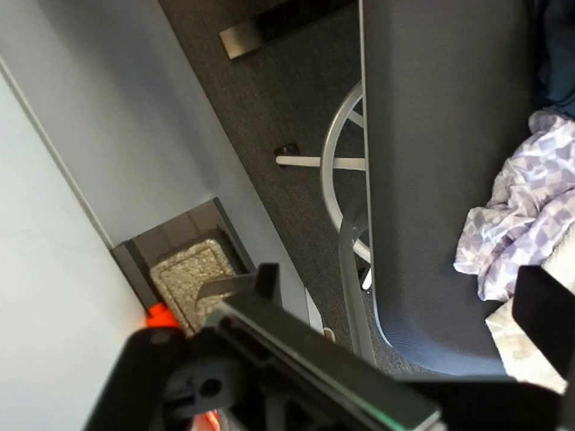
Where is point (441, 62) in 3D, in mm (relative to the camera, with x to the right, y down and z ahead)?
(151, -150, 423)

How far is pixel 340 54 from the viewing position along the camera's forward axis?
1.113 m

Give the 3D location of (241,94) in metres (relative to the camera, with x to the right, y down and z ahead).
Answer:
(-0.117, -0.308, 1.132)

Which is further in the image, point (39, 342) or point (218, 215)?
point (218, 215)

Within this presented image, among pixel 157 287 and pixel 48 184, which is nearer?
pixel 48 184

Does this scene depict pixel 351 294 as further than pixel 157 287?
Yes

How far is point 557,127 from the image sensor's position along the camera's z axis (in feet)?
1.312

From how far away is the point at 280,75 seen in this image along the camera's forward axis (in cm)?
112.2

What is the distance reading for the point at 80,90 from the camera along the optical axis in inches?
15.17

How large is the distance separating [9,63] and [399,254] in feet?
1.198

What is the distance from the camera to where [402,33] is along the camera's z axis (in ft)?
1.372

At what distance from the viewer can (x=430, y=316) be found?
1.537ft

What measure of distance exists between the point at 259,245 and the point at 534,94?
573 mm

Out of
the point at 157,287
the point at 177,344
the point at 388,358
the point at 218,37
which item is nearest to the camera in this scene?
the point at 177,344

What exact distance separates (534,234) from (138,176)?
1.284ft

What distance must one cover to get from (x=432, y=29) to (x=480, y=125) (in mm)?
106

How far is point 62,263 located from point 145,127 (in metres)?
0.300

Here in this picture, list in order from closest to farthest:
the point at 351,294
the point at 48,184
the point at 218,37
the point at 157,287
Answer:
the point at 48,184 → the point at 157,287 → the point at 351,294 → the point at 218,37

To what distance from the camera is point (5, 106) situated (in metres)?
0.267

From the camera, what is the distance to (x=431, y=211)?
1.469 feet

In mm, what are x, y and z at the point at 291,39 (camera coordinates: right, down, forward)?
(11, -441, 1107)

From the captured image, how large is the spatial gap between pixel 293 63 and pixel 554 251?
845 mm

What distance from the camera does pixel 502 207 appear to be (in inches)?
16.94
